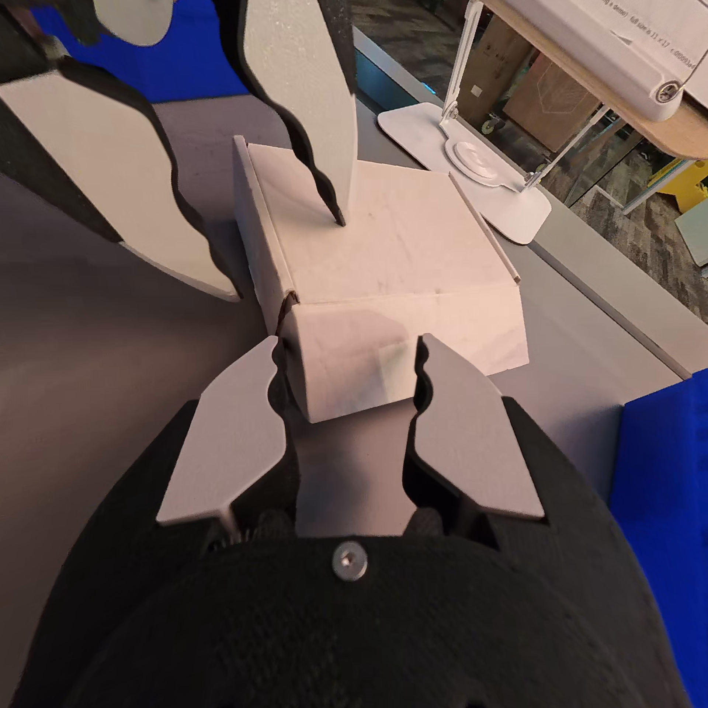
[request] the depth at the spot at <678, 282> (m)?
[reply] The depth is 2.535 m.
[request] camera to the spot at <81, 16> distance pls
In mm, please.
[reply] 65 mm, roughly.
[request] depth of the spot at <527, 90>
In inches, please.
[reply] I'd say 86.3 in.
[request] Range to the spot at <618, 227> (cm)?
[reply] The spot at <618, 227> sits about 265.0 cm away.
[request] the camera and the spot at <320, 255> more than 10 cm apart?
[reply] Yes.
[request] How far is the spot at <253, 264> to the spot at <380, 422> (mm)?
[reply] It comes to 116 mm.
